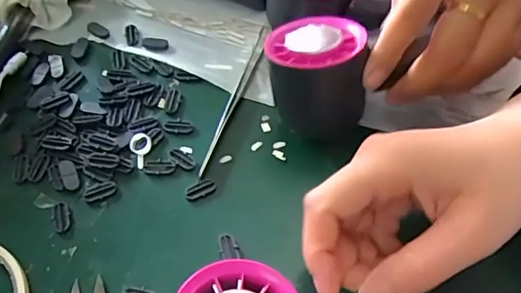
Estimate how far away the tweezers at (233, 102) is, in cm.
33.2
